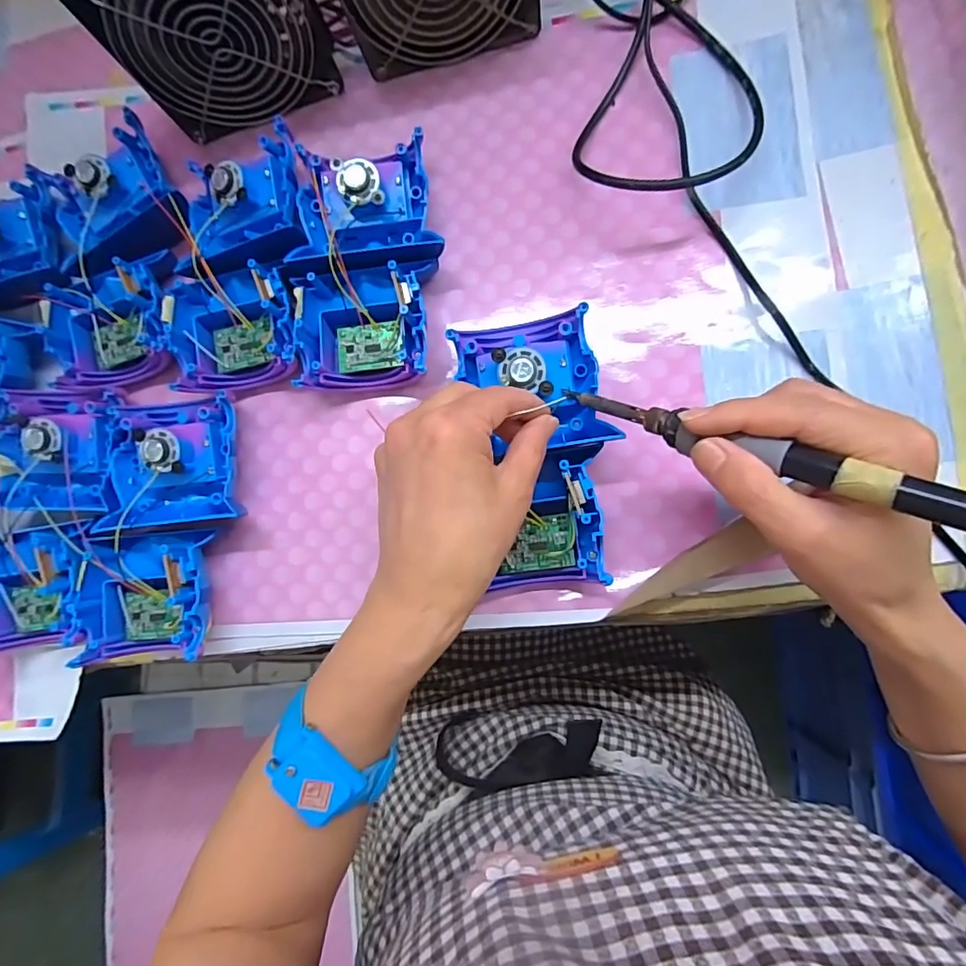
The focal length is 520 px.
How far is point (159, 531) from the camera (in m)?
0.31
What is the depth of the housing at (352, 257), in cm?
32.9
